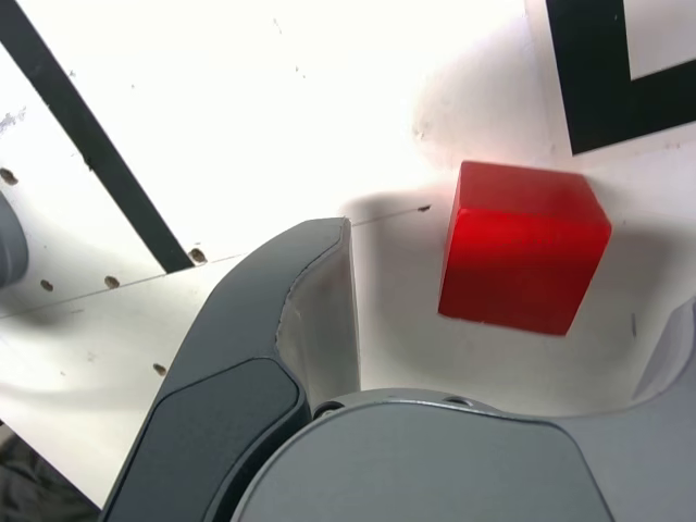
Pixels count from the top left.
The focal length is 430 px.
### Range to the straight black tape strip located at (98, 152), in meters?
0.187 m.

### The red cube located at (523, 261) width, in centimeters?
4.0 cm.

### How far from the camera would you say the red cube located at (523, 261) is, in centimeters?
11.7 cm.

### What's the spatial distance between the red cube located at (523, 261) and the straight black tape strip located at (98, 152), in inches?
7.1 in.

